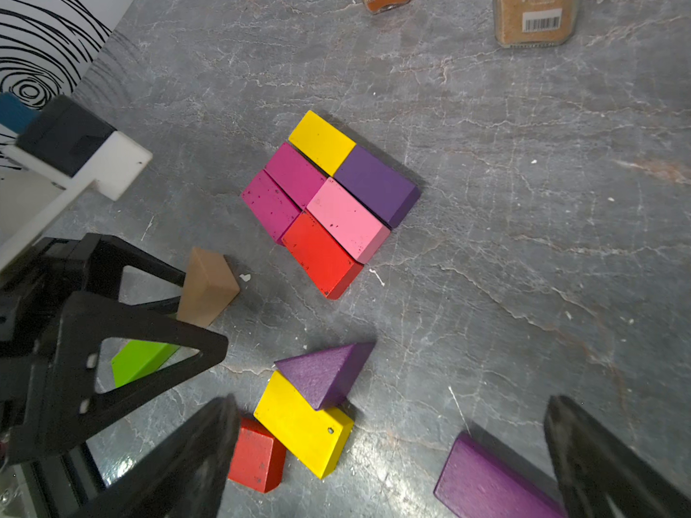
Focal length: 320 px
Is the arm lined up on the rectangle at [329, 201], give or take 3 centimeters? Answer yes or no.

No

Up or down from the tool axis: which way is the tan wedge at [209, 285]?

Down

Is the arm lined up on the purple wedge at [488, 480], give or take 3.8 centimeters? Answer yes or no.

No

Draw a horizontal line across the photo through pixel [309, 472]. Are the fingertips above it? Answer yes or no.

Yes

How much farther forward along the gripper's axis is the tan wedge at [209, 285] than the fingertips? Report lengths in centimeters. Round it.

~13 centimeters

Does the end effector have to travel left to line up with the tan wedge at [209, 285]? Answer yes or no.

Yes

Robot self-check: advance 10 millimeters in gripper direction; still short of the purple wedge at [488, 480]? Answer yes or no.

Yes

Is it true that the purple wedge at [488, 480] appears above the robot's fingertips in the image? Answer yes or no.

No

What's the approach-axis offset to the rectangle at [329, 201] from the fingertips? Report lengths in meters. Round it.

~0.16 meters

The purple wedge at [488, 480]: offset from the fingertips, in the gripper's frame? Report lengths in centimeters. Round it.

Right by 5 centimeters / down by 8 centimeters / forward by 3 centimeters

